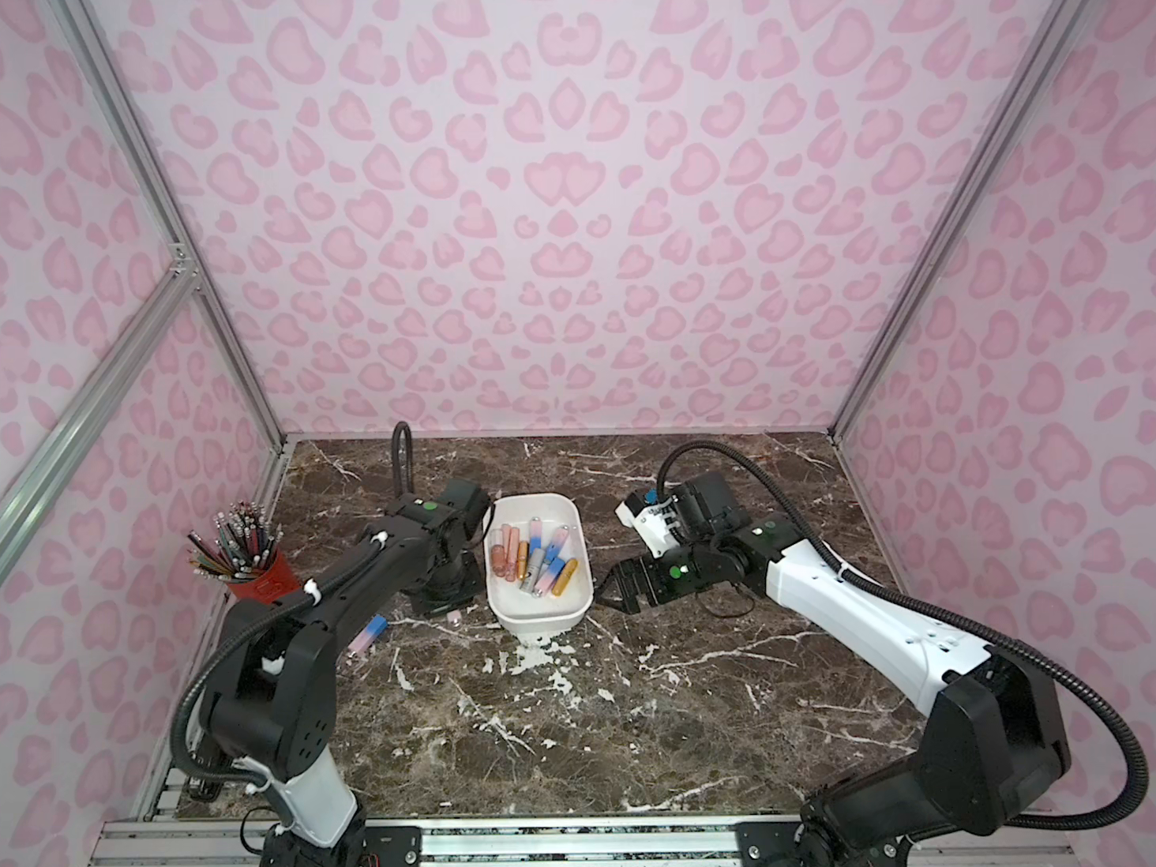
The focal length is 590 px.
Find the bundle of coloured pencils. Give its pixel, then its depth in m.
(245, 542), 0.886 m
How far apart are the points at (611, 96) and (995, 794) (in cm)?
88.1
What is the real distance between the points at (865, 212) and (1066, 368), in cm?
36.2
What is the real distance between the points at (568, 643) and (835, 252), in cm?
77.9
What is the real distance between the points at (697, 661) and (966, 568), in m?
0.46
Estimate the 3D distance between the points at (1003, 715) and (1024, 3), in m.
0.85
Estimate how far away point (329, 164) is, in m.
0.87
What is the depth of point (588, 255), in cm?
98.8
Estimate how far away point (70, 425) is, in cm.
70.3
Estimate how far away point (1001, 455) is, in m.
0.87
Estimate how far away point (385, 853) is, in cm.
75.0
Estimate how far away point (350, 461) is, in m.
1.20
